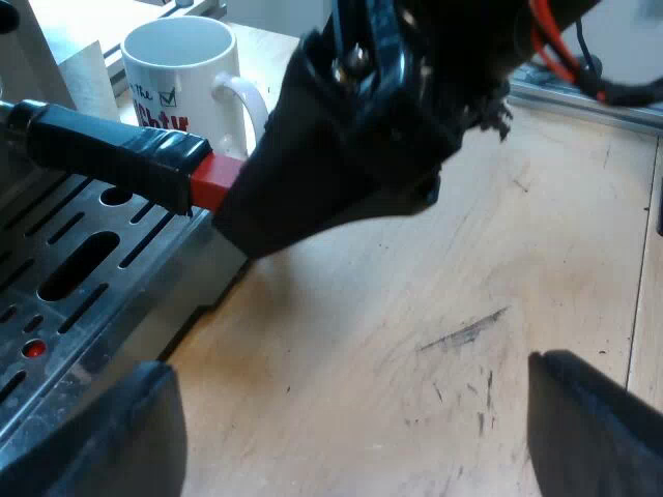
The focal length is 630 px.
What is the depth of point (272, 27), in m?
0.72
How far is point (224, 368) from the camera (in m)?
0.37
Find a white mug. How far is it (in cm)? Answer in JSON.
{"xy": [188, 85], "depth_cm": 43.2}
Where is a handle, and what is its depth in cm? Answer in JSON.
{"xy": [238, 85], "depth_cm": 43.4}
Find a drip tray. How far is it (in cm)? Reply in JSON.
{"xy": [107, 273], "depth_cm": 33.8}
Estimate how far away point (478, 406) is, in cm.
35.2
